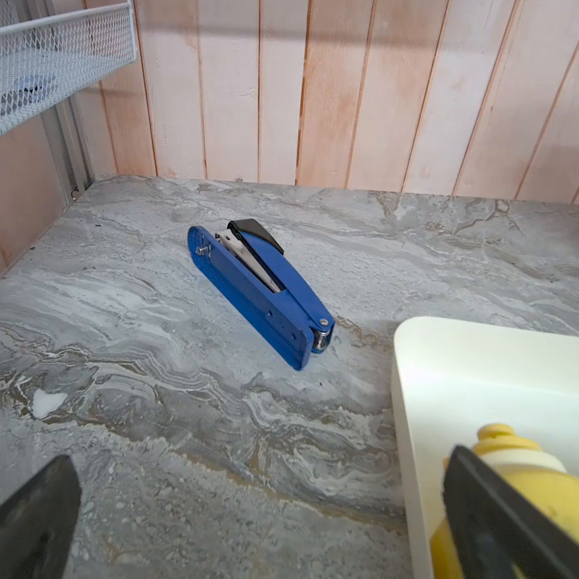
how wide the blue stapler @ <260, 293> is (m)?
0.053

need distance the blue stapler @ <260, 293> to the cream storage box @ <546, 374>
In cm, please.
18.7

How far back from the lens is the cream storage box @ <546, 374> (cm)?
23.4

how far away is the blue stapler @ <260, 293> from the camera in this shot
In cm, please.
26.4

